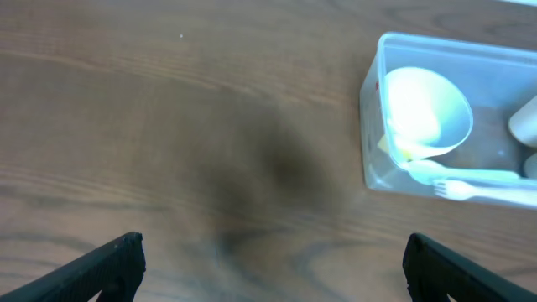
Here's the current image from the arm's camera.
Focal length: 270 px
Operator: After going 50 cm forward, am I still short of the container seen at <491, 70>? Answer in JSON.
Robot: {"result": false}
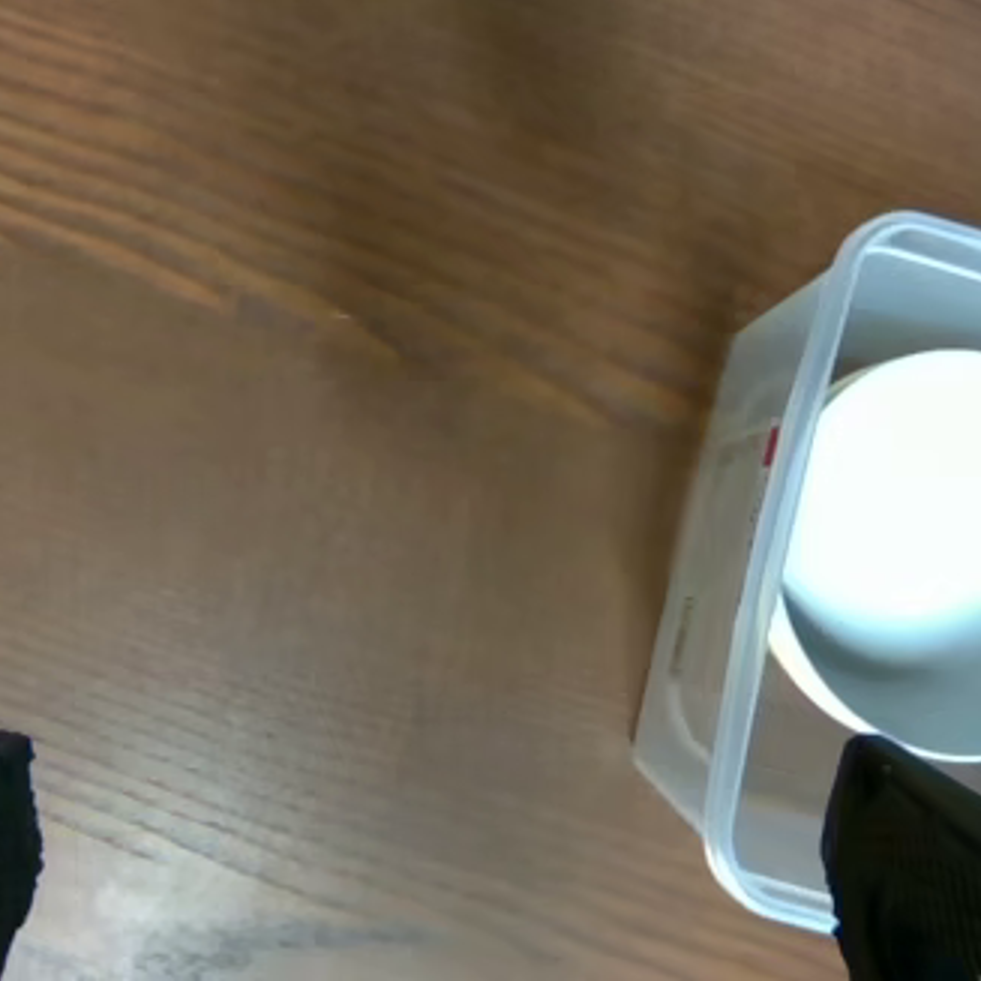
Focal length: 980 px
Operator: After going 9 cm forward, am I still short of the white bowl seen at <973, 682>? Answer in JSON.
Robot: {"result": true}
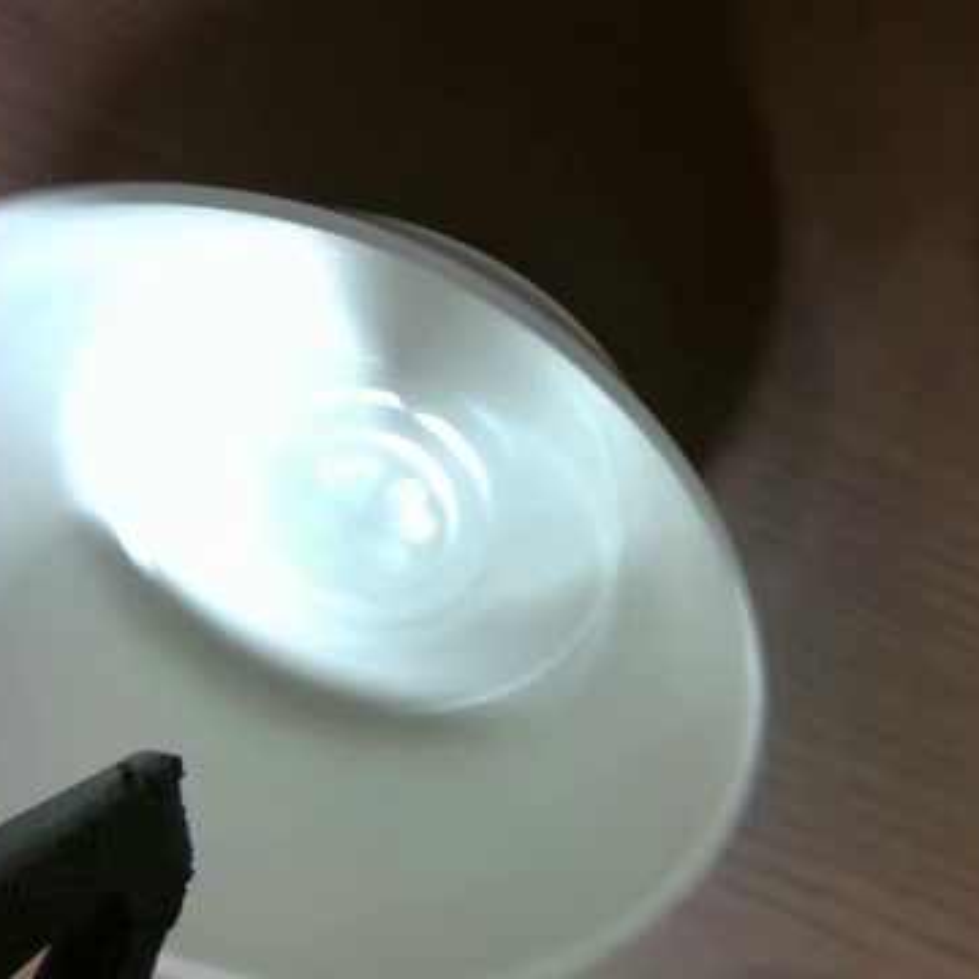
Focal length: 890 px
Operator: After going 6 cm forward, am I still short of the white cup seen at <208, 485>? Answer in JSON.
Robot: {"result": false}
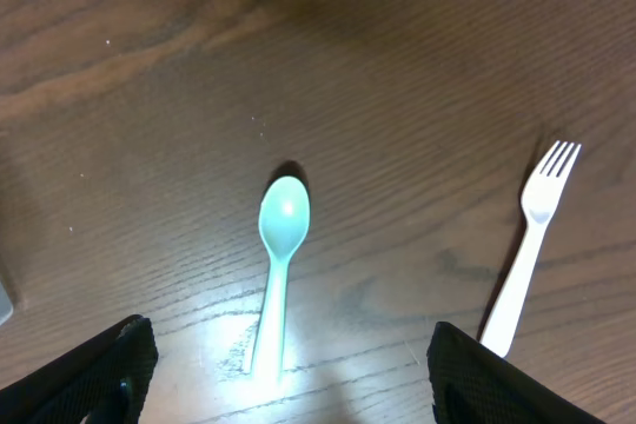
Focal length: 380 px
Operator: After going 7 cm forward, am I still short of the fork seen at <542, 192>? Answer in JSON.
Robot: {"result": true}
